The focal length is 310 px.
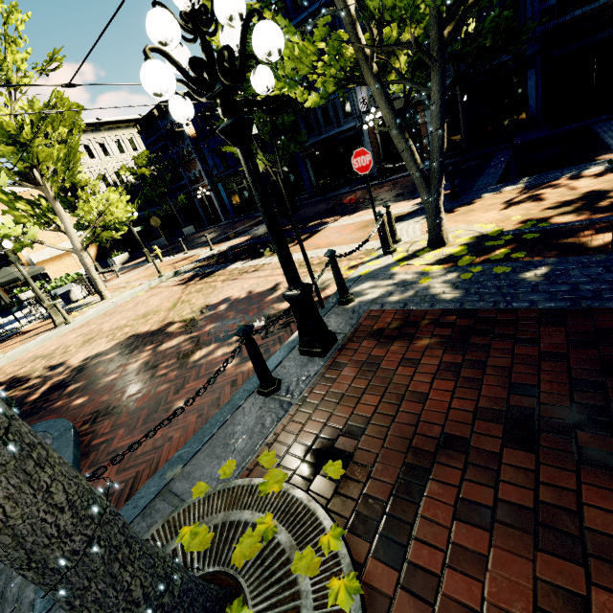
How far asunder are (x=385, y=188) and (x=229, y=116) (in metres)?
14.3

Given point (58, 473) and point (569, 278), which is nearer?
point (58, 473)

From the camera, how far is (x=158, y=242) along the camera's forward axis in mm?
29078

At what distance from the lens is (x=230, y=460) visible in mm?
2709

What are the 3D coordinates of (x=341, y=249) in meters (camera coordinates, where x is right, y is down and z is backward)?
(0.93, -1.51, -8.13)

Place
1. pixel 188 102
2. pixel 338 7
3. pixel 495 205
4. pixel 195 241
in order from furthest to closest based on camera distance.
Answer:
pixel 195 241 > pixel 495 205 > pixel 338 7 > pixel 188 102

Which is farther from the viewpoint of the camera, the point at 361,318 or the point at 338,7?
the point at 338,7

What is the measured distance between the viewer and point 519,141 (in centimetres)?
1376

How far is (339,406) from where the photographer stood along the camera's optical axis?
2898 mm

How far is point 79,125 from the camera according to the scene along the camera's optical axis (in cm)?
1094

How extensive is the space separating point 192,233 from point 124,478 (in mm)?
31552

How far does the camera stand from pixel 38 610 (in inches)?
82.1

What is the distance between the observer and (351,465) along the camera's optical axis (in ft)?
7.61

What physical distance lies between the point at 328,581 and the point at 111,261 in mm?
29744

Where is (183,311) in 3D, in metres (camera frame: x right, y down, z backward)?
(-3.16, 0.14, -7.87)

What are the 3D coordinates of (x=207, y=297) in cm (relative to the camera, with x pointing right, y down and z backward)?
(-270, -25, -834)

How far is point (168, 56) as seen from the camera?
237cm

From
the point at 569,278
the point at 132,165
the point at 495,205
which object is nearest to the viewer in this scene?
the point at 569,278

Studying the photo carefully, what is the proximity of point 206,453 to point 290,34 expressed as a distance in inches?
228

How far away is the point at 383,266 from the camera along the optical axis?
18.6 ft

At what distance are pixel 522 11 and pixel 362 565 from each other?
22.5 metres

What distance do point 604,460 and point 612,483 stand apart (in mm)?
149
